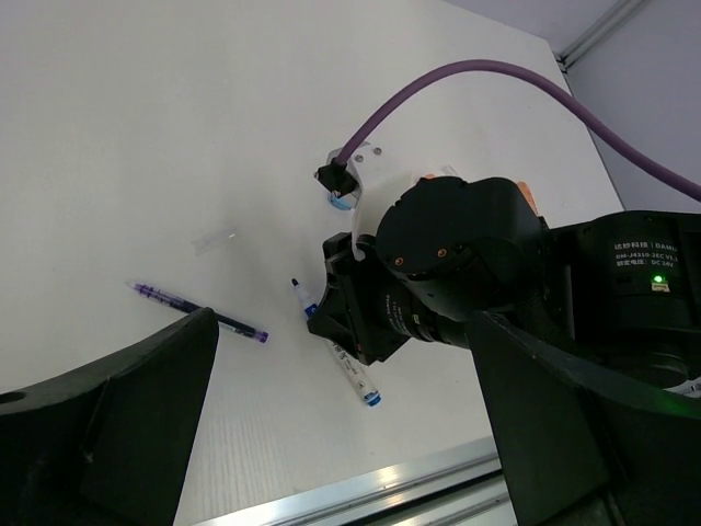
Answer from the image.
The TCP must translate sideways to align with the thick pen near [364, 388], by 1.3cm right.
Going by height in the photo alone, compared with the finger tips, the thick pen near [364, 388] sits lower.
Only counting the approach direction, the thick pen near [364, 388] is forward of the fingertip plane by 9.2cm.
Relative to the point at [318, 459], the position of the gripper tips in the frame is higher.
